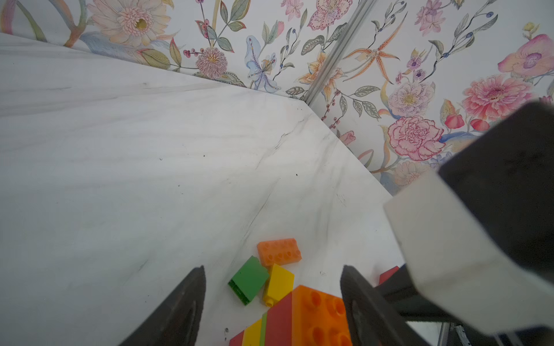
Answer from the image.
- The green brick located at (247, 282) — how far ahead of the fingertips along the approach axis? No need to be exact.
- 8 centimeters.
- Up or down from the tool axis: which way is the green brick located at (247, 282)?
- You'd move down.
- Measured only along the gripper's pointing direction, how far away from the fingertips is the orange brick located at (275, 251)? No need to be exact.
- Still 13 centimeters.
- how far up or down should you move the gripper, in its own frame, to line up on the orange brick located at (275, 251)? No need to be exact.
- The gripper should go 13 centimeters down.
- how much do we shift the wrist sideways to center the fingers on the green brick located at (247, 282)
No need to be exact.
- About 3 centimeters left, I think.
